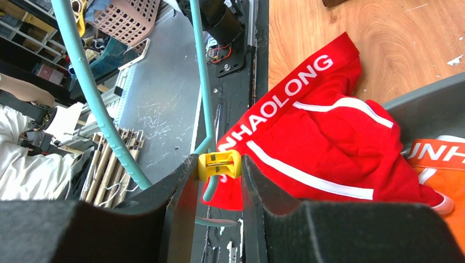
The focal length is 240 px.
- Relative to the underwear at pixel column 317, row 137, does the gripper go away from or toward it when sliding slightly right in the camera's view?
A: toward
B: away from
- A
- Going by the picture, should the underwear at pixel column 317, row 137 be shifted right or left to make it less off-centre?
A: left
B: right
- A
